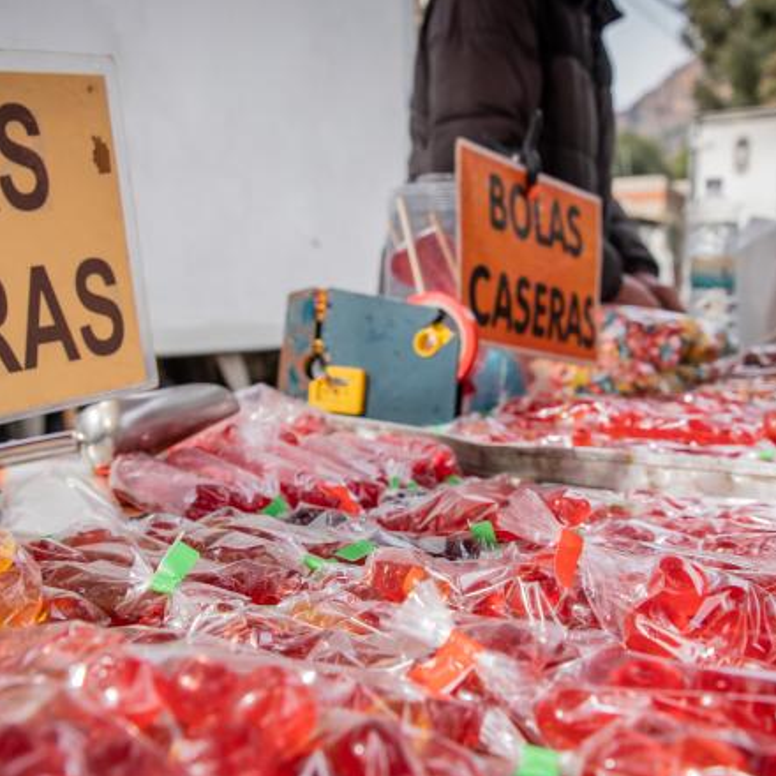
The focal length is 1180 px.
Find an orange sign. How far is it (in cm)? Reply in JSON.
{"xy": [528, 256], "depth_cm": 121.3}
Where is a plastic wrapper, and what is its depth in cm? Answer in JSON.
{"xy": [288, 741], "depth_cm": 42.9}
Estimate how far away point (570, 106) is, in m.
1.594
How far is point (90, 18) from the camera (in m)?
1.389
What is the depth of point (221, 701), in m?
0.440
